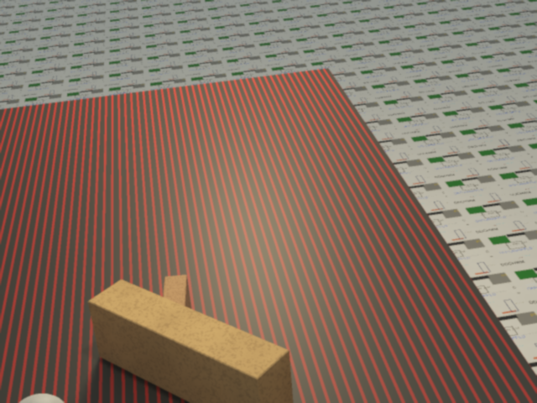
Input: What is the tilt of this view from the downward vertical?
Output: Roughly 62°
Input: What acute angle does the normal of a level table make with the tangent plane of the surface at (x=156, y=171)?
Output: Roughly 90°
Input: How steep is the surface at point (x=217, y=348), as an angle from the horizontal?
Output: Roughly 0°
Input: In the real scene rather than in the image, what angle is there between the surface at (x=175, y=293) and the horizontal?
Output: Roughly 0°
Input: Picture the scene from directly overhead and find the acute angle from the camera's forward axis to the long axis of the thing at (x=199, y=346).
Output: Roughly 50°
